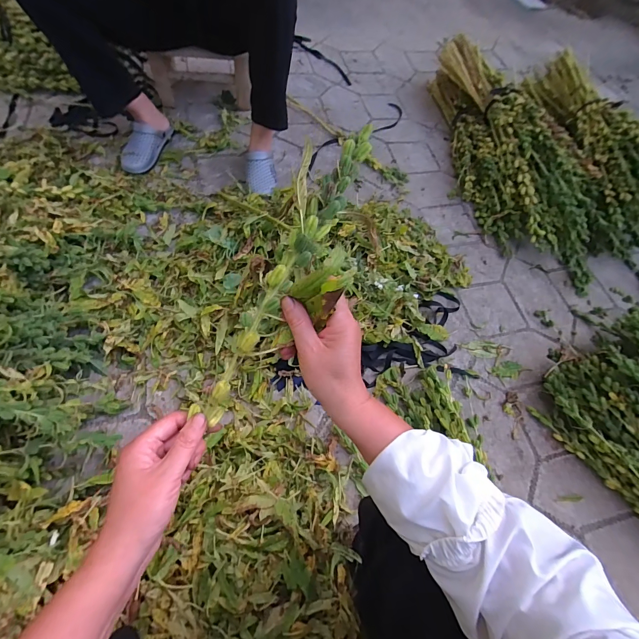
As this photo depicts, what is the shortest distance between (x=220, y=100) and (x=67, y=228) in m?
0.720

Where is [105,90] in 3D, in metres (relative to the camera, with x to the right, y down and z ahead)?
(-0.571, -0.611, 0.900)

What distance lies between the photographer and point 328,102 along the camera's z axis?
126.5 centimetres

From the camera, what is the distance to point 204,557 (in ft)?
1.759

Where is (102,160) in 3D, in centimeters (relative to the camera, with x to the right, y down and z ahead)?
(-65.0, -47.4, 100.9)

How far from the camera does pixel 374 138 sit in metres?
1.172

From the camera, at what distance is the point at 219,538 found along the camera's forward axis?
54.2cm

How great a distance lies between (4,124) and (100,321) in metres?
0.806

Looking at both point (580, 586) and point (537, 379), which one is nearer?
point (580, 586)

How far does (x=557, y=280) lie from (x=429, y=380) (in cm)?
57.4

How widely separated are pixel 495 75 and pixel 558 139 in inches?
11.96

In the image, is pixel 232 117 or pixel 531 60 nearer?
pixel 232 117

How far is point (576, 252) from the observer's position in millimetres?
973

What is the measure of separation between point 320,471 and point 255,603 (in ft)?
0.820

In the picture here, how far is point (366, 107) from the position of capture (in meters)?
1.259

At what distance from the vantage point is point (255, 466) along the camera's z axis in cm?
65.1

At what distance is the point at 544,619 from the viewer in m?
0.228

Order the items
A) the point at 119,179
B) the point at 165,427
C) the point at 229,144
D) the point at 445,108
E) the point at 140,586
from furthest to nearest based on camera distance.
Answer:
1. the point at 445,108
2. the point at 229,144
3. the point at 119,179
4. the point at 140,586
5. the point at 165,427

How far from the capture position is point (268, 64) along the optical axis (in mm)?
831

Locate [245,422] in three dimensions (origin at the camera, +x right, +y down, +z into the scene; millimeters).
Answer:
(-164, 226, 743)

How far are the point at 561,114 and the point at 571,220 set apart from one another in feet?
1.722

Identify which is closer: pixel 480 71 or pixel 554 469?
pixel 554 469

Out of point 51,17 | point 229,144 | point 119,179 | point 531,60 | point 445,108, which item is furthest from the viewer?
point 531,60
